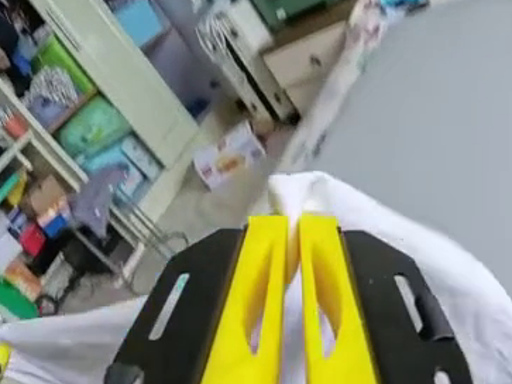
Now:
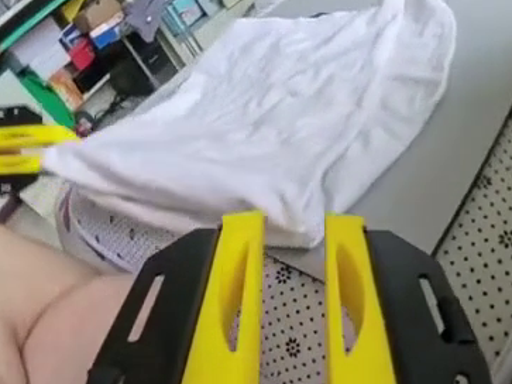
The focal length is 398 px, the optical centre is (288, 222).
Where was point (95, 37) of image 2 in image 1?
[43, 224]
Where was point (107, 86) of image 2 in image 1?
[63, 265]
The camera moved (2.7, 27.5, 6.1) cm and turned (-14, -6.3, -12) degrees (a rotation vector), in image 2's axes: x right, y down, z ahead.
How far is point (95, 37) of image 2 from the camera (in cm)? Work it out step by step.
Same point in image 1: (43, 224)
Lens distortion: too large to triangulate
Depth by eye: about 179.4 cm
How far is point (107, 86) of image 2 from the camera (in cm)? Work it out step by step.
Same point in image 1: (63, 265)
Lens distortion: too large to triangulate
Depth by eye: about 226.2 cm
